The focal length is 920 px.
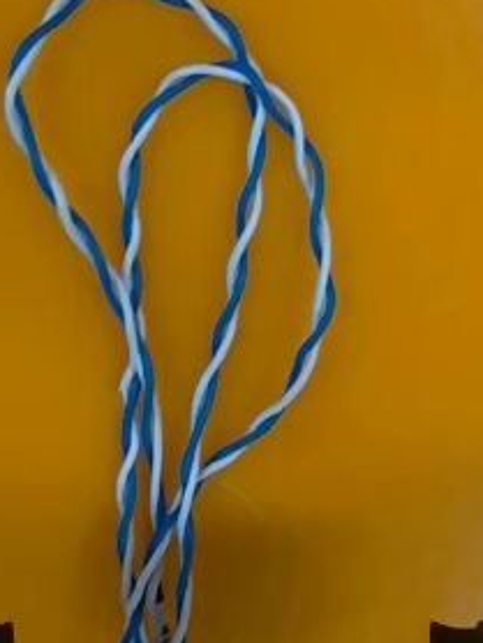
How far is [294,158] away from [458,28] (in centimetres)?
2.5

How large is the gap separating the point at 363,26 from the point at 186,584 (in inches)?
3.08

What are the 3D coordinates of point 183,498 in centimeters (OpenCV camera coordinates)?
(-0.8, 2.3, 12.6)

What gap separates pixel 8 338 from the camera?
11.8 cm

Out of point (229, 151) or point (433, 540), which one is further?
point (433, 540)

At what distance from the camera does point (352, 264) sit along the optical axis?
0.118 m

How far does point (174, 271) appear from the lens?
0.116 metres

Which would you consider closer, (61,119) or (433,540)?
(61,119)

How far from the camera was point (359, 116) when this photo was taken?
111 millimetres

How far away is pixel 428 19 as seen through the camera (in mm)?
107

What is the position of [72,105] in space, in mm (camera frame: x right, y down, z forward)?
(-20, -26, 108)

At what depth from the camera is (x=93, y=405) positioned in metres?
0.122

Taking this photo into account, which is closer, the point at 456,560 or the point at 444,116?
the point at 444,116

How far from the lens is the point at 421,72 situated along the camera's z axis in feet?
0.359

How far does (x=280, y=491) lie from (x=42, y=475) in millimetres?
32

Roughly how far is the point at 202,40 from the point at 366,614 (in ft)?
0.274

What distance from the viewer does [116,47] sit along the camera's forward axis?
106 millimetres

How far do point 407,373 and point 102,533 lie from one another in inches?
1.85

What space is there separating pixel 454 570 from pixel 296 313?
0.148 ft

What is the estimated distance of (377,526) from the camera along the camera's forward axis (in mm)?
131

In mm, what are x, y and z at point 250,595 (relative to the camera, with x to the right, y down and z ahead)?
(1, 38, 134)
